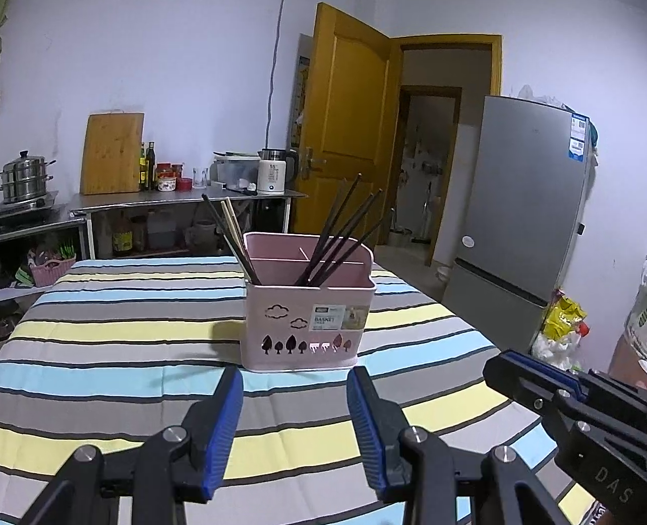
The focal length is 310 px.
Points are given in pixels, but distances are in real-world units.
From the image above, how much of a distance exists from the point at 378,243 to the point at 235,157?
2.354m

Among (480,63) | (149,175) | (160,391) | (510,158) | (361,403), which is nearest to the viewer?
(361,403)

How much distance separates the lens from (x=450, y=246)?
10.134 ft

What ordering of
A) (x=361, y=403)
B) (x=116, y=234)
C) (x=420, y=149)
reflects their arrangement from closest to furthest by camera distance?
1. (x=361, y=403)
2. (x=116, y=234)
3. (x=420, y=149)

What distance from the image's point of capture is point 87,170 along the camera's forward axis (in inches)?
46.95

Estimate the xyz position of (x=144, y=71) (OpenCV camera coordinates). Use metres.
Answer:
(-0.915, -1.070, 1.235)

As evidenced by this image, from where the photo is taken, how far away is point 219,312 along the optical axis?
43.7cm

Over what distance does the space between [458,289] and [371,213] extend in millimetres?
1077

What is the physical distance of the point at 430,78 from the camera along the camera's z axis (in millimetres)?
2874

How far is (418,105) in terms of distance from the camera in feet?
11.059

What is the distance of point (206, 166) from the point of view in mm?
1660

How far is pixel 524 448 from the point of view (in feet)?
0.831

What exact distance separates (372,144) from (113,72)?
1.678 metres

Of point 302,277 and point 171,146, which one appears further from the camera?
point 171,146

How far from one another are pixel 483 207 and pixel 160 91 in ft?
5.577

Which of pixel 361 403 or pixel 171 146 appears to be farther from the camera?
pixel 171 146

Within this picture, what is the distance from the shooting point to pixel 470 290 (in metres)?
1.261

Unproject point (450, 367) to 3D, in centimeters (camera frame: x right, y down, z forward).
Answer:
(17.9, 14.0, 38.8)

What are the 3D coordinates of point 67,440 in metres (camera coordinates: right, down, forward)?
(-0.231, 0.157, 0.174)

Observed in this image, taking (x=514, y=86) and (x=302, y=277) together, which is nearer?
(x=302, y=277)

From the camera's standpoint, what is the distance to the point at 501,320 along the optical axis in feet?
3.776

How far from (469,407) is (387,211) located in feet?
11.046

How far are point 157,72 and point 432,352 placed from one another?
179.6 cm
